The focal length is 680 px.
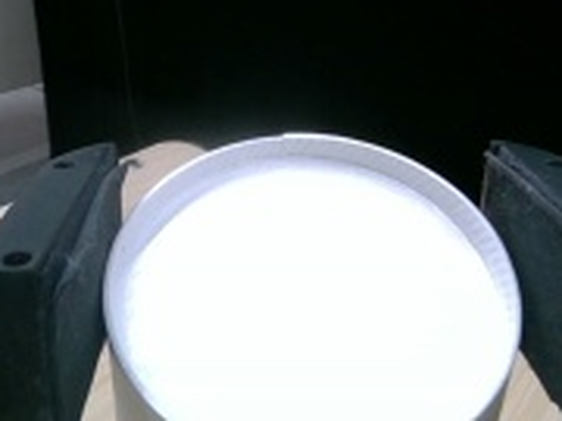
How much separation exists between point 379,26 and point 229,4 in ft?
1.080

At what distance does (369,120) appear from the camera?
3.911 ft

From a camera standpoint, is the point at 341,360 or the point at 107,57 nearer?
the point at 341,360

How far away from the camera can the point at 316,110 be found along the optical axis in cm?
125.4

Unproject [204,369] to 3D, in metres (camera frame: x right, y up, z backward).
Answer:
(-0.008, -0.016, -0.071)

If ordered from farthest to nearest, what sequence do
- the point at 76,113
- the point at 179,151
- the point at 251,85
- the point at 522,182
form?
the point at 76,113, the point at 251,85, the point at 179,151, the point at 522,182

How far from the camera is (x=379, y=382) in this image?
72 mm

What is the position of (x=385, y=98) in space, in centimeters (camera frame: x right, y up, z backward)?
(17.7, 19.3, -115.7)

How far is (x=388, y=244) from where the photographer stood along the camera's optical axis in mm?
84

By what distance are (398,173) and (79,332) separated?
45 mm

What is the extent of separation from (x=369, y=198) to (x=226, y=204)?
0.019 m

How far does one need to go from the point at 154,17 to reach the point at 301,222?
143.4 cm

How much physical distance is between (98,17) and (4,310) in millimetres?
1445

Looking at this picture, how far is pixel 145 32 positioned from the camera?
1462mm

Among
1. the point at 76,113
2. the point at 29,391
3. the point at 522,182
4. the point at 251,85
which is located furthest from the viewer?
the point at 76,113

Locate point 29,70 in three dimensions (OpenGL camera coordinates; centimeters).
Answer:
(-64.6, 36.0, -168.0)

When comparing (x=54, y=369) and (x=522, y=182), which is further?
(x=522, y=182)

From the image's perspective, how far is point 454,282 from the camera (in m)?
0.081

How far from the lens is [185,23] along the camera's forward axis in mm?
1372

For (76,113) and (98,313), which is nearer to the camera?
(98,313)

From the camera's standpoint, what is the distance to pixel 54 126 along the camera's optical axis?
1472 mm

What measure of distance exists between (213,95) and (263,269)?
1.352 metres

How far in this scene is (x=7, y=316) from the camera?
0.225 feet
